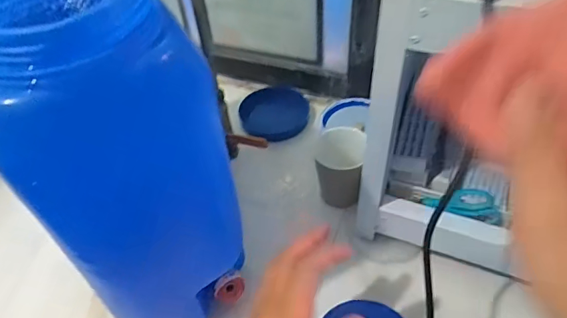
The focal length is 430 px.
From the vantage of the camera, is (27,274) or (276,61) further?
(276,61)

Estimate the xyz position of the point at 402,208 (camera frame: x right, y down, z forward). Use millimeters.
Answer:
(148, 62, 545)

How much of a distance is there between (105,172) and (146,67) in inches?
4.55

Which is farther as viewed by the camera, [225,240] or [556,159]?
[225,240]

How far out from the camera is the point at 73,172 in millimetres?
335

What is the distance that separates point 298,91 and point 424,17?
467mm

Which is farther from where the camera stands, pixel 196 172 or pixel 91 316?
pixel 91 316

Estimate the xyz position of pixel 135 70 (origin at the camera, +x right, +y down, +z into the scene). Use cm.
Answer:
(-9.5, -5.7, 27.4)

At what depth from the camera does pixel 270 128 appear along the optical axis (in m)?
0.75

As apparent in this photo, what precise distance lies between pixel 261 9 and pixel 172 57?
1.625 ft

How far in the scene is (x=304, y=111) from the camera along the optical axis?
77.7cm

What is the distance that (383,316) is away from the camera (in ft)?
1.66

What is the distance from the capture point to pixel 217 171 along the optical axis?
0.39m

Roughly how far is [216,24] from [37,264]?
0.49m

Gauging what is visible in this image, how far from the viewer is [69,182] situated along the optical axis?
34.0 cm

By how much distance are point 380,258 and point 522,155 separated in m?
0.42

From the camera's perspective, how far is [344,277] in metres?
0.58

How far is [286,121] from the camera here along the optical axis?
0.76 metres

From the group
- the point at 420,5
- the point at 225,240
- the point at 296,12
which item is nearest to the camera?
the point at 420,5

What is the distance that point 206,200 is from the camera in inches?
15.84

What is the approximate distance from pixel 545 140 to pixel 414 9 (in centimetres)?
19.4

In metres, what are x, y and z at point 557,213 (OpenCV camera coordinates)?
(0.117, 0.023, 0.190)

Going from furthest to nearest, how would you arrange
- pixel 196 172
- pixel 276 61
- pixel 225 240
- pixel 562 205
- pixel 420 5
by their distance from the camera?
1. pixel 276 61
2. pixel 225 240
3. pixel 196 172
4. pixel 420 5
5. pixel 562 205
